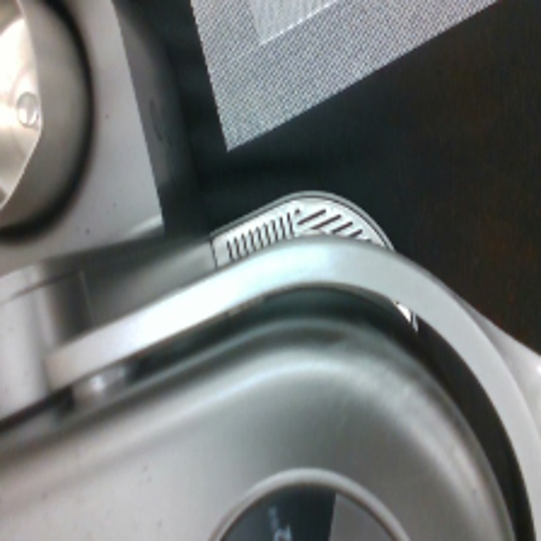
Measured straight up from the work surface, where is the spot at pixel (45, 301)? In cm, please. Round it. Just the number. 27
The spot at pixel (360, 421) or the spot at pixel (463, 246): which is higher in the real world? spot at pixel (360, 421)
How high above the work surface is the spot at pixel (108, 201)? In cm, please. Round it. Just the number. 13
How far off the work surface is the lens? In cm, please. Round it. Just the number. 44
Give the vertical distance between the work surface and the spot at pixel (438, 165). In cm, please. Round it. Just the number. 0
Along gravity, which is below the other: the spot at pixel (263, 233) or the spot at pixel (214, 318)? spot at pixel (263, 233)
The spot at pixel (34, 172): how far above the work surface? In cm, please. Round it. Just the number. 17
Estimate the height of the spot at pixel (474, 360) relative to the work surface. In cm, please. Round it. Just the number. 29
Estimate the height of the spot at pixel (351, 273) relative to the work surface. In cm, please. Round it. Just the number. 29
